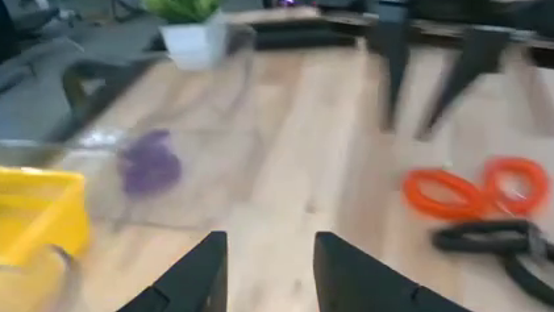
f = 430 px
To check whether a tray fits between them, you run a ruler from the purple spring keychain at pixel [148, 162] toward the orange keychain at pixel [484, 200]. Which way in the picture does it point, left or right?
[a] left
[b] right
Answer: b
In standard image coordinates, is the x value of the orange keychain at pixel [484, 200] greater than half the image width?
[a] no
[b] yes
Answer: b
In a horizontally flipped, selfie-style version of this photo, is the purple spring keychain at pixel [148, 162] on the left or right?
[a] right
[b] left
Answer: a
